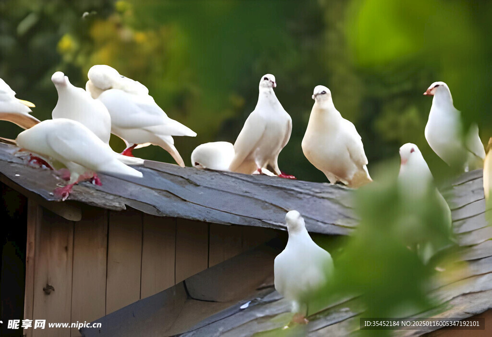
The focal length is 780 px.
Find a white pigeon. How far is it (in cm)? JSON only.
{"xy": [74, 150], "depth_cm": 191.0}
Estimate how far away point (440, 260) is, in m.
0.96
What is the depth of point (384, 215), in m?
0.94
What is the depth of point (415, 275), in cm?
95.4
